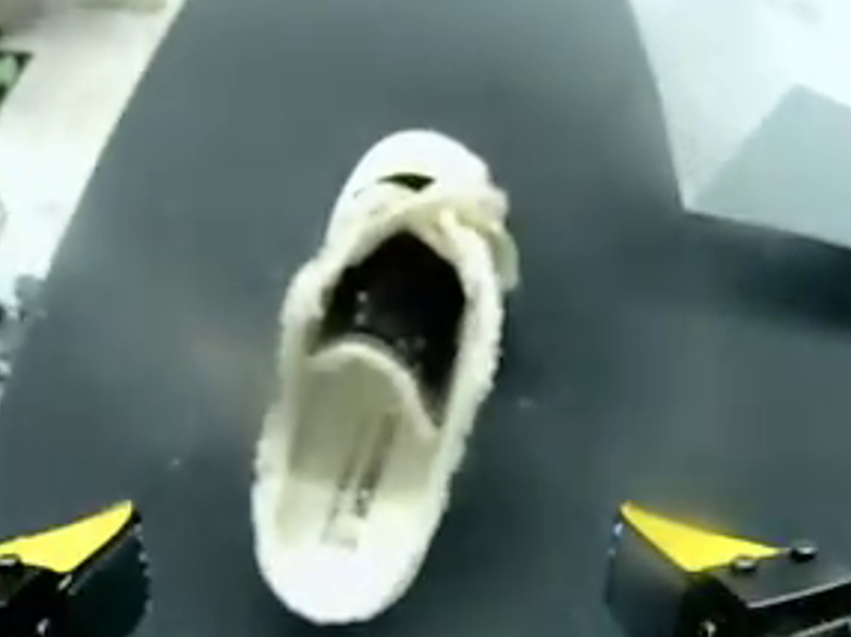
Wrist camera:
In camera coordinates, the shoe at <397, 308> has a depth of 27.9 centimeters.
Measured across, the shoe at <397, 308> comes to 8.4 centimeters.
